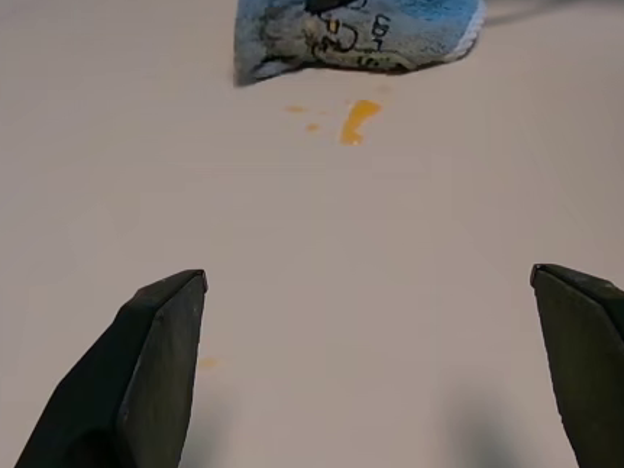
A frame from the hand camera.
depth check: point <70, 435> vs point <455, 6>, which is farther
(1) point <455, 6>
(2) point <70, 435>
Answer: (1)
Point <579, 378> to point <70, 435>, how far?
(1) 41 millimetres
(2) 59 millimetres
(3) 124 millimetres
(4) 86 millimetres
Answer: (4)
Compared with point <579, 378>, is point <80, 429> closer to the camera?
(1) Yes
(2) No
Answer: (1)
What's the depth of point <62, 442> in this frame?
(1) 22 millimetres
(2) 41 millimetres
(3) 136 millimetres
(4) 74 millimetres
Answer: (4)
